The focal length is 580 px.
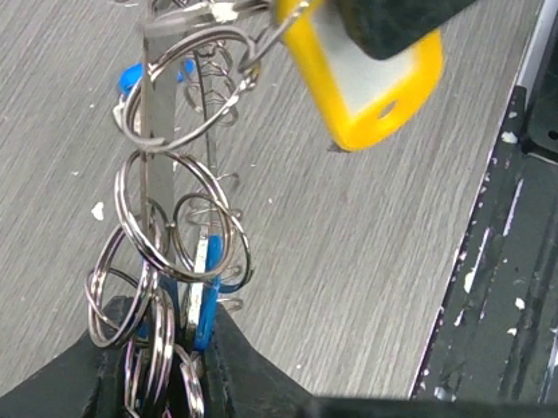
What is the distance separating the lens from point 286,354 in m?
0.303

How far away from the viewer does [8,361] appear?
0.274 m

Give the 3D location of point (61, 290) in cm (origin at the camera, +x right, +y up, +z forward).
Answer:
(-11.6, -4.3, 29.2)

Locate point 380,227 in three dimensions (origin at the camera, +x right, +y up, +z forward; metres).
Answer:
(0.054, -0.011, 0.340)

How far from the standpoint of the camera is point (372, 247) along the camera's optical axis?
1.096 feet

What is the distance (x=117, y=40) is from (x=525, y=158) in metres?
0.255

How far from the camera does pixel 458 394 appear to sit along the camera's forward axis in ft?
1.023

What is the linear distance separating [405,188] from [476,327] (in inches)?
3.35

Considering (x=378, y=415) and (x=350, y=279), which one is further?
(x=350, y=279)

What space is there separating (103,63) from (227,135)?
0.294ft

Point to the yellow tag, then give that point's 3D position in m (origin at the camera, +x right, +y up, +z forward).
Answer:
[372,81], at (0.014, 0.020, 0.095)

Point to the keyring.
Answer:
(152,118)

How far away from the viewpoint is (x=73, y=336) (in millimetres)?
285

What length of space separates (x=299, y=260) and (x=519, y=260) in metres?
0.122

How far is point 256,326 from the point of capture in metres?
0.306

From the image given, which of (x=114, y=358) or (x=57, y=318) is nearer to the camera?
(x=114, y=358)

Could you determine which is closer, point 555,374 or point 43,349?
point 43,349

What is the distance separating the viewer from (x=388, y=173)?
0.353 meters

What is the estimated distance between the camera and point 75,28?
1.159 feet
